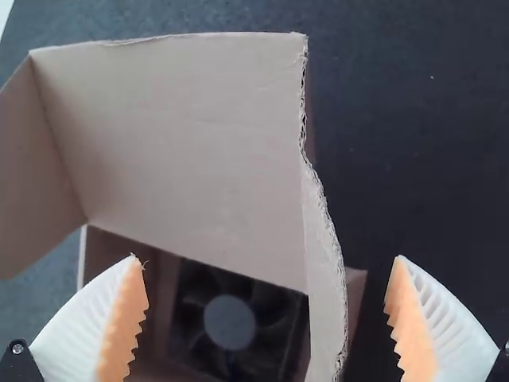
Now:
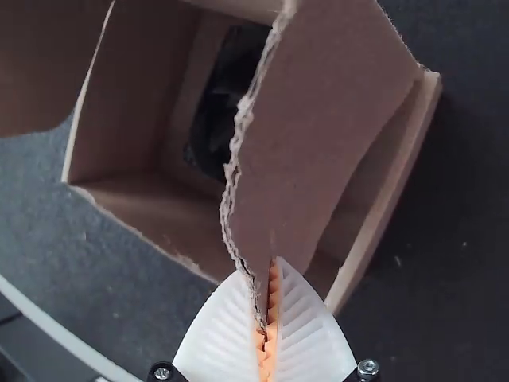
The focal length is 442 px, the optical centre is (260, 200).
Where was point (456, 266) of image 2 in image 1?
out of view
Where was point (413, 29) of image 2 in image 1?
[357, 263]
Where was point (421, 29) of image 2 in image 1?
[365, 263]
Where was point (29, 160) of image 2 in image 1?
[37, 315]
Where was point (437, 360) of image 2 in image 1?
out of view
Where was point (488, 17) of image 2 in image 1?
[429, 245]
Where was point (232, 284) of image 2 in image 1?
out of view
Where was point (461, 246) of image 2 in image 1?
out of view
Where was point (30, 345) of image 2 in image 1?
out of view
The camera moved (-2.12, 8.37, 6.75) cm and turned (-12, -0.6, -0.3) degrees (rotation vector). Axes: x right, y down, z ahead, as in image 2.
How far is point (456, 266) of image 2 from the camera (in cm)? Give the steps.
In image 1: out of view, so can't triangulate
Depth ≈ 23.7 cm
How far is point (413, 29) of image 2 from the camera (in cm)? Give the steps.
In image 1: (357, 263)
Lens distortion: too large to triangulate
Depth ≈ 22.8 cm
